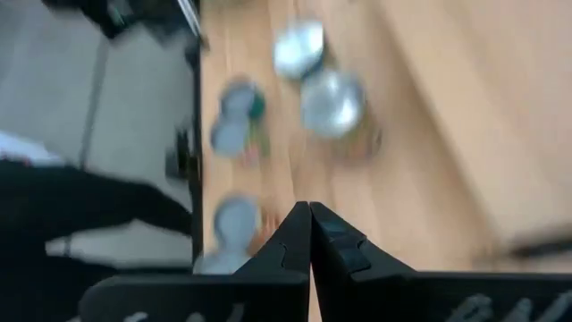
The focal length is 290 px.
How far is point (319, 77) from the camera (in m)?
0.29
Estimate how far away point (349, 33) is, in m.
0.41
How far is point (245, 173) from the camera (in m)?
0.41
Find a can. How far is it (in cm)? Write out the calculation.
Pixel: (243, 103)
Endpoints: (220, 96), (264, 100)
Size in the image = √((264 - 220)² + (100 - 96)²) = 44 px
Actual size ≈ 6.9 cm
Distance = focal length · actual size / size in the image = 290 · 6.9 / 44 = 45.5 cm
